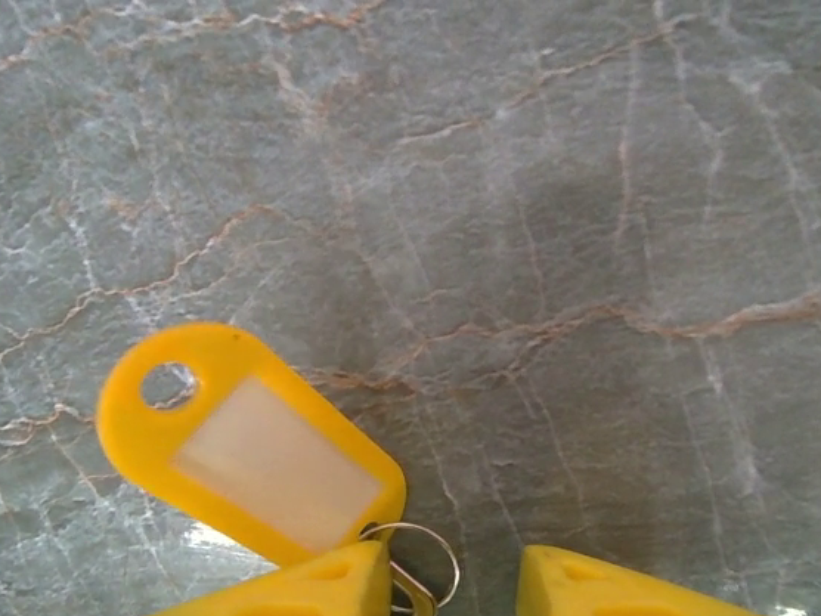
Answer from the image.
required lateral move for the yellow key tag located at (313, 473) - left
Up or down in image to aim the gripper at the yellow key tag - up
